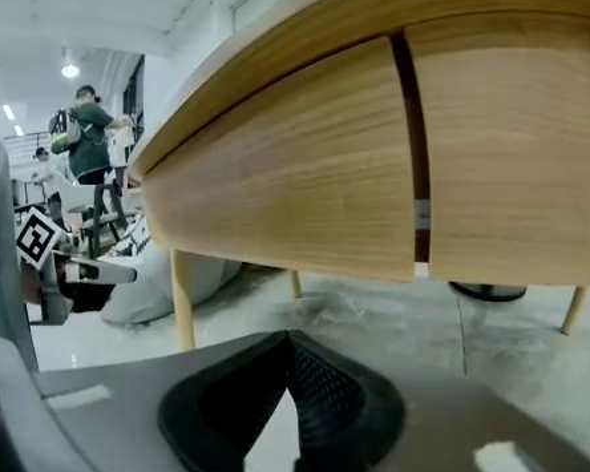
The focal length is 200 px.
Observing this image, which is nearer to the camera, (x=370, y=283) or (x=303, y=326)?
(x=303, y=326)

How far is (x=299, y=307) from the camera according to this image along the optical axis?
2.039ft

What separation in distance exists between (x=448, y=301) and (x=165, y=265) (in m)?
0.84

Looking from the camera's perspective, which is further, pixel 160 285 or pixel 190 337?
pixel 160 285

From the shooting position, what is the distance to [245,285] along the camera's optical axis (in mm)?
819

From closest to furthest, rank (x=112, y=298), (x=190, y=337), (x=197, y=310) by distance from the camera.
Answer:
(x=190, y=337) < (x=112, y=298) < (x=197, y=310)

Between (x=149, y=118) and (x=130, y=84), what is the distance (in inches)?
142.49

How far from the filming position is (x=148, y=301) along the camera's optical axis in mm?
521

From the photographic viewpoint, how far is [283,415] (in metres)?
0.28

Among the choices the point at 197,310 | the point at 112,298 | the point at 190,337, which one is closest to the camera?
the point at 190,337

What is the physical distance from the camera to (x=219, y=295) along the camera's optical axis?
29.48 inches

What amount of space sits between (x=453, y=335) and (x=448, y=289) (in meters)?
0.24

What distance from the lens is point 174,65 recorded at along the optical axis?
180.1cm

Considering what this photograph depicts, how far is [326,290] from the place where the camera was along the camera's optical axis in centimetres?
70.7

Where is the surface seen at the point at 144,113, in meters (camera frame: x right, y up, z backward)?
(-2.528, 2.054, -2.582)

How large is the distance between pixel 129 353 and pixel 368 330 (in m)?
0.65

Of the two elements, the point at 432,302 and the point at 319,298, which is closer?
the point at 432,302

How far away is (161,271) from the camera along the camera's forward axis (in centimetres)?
51.3

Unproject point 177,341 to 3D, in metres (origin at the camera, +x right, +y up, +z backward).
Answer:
(-0.330, -0.298, -0.484)

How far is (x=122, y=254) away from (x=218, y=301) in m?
0.47

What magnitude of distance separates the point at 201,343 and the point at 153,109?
3.42 metres

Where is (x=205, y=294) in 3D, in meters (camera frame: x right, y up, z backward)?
(-0.319, -0.210, -0.670)

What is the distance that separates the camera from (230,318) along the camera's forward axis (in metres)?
0.60
